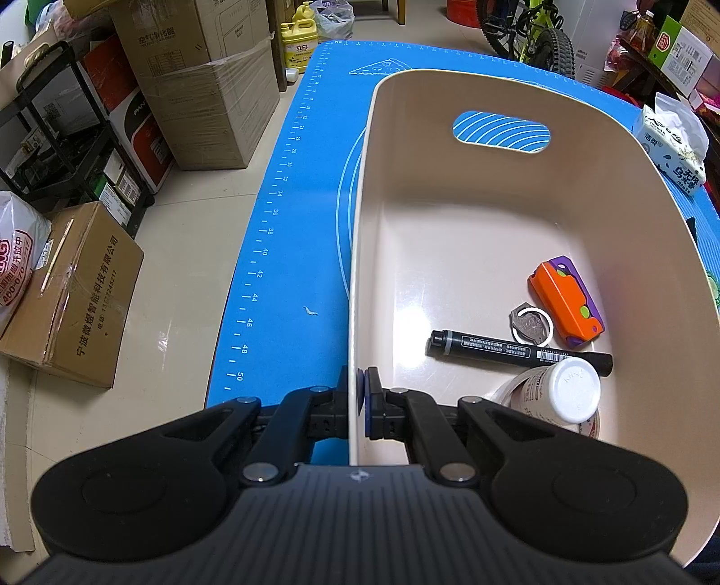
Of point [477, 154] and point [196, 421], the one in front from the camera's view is point [196, 421].
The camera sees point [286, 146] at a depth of 0.312 m.
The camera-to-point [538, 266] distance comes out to 0.230 m.
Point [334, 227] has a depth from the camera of 0.268 m.
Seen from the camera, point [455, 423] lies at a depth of 0.094 m.
